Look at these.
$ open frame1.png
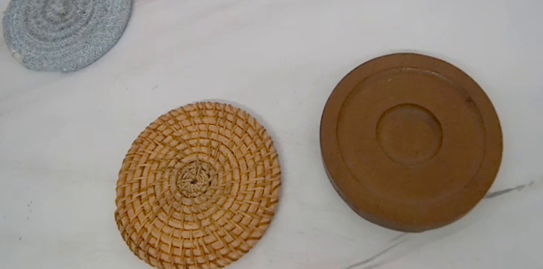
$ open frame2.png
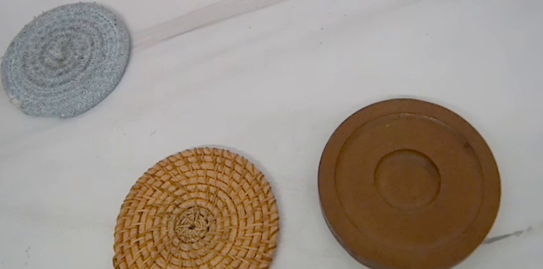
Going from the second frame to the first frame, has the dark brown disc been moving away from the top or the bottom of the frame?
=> the bottom
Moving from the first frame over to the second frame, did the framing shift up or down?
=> up
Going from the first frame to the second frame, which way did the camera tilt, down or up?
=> up
